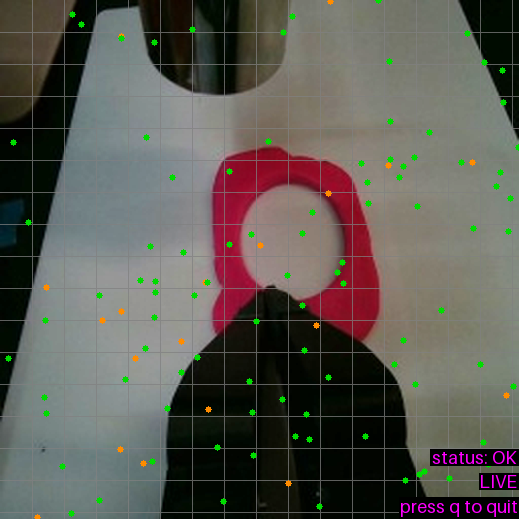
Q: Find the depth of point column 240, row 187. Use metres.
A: 0.156 m
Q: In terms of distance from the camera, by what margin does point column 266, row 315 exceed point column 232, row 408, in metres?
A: 0.057 m
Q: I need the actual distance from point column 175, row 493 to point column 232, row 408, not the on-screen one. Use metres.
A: 0.017 m
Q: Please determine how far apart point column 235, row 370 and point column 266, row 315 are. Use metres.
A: 0.045 m
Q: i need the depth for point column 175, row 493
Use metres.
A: 0.067 m
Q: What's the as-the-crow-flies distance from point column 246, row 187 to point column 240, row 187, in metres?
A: 0.003 m
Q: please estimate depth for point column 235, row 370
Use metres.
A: 0.085 m
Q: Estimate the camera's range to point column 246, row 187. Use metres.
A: 0.156 m
